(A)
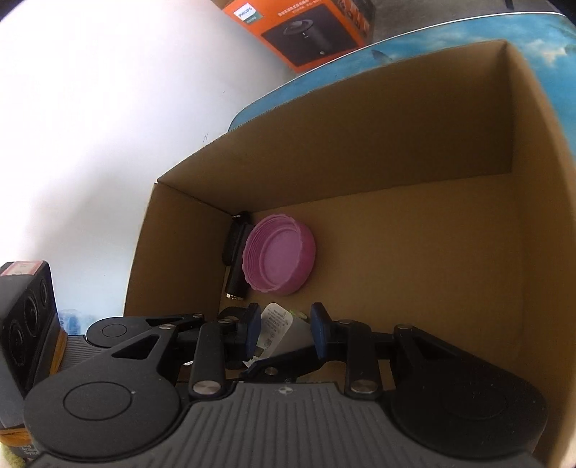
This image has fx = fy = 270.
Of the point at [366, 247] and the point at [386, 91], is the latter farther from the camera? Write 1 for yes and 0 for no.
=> 0
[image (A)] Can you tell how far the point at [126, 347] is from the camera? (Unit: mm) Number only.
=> 67
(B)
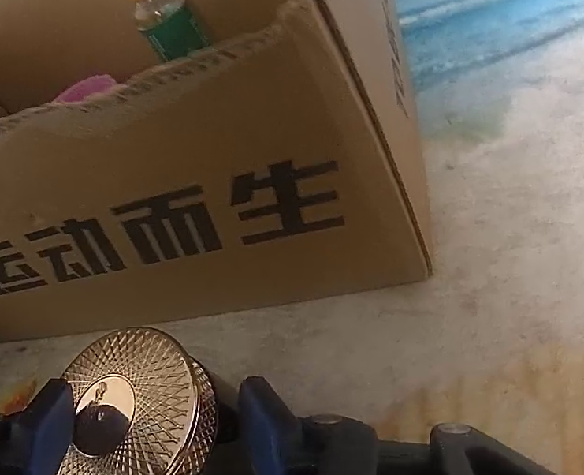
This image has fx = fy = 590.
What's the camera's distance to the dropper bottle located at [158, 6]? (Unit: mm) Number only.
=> 292
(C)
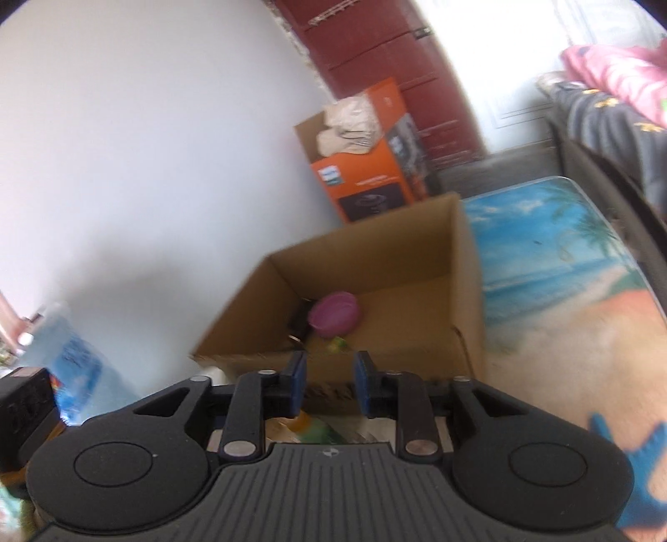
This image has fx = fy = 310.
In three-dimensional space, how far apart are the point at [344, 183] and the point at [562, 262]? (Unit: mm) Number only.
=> 1170
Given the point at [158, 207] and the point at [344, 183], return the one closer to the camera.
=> point at [158, 207]
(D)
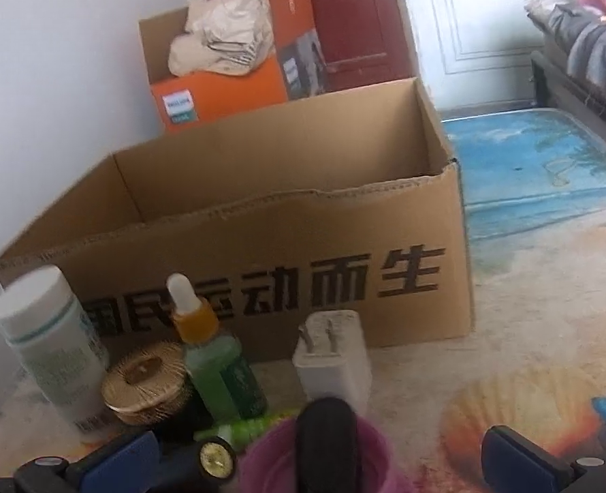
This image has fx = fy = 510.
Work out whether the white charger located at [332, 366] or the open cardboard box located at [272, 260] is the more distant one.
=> open cardboard box
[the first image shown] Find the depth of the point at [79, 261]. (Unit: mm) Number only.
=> 585
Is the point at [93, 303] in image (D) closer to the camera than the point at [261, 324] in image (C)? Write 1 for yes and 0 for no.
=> 1
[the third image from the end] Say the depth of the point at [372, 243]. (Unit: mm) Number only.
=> 172
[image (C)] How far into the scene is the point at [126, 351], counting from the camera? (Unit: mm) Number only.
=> 719
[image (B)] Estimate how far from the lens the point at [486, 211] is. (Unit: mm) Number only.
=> 196
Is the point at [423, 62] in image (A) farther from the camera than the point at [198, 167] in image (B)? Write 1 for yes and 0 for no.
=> 0
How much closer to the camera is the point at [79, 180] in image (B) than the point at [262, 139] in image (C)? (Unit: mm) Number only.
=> 1110
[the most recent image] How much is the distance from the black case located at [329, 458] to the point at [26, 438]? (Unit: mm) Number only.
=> 231
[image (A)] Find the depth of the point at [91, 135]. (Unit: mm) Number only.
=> 581
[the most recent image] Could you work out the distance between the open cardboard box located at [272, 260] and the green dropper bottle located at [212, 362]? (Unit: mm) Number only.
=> 60
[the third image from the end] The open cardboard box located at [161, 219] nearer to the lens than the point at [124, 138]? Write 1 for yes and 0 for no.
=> 0
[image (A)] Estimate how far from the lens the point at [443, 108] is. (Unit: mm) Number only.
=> 98
